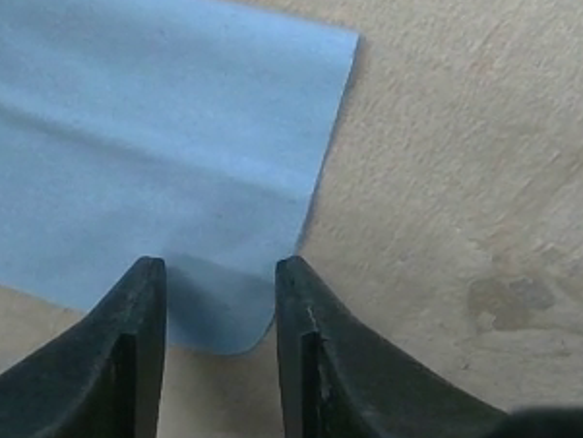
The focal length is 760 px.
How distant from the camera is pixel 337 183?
148mm

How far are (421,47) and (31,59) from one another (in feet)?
0.245

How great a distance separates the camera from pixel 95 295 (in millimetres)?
157

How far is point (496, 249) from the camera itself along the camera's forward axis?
0.491ft

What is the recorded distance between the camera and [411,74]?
0.142m

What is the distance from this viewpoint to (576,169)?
145 mm

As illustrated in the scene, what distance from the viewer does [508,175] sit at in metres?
0.146

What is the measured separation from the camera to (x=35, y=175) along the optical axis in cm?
15.1

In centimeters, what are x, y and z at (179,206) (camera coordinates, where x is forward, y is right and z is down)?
(15.1, -2.3, -0.3)

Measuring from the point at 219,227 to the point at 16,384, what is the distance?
72mm

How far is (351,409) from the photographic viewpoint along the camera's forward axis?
3.06 inches

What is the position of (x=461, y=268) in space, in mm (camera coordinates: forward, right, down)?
(151, 33, 9)

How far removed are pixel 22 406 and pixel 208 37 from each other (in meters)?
0.085

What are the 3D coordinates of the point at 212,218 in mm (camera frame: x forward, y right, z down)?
(151, -16, 0)

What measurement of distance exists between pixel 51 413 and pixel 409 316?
0.093 m

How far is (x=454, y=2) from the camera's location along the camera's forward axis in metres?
0.139

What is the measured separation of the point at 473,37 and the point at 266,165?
0.045 m

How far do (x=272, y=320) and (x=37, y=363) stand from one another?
70mm
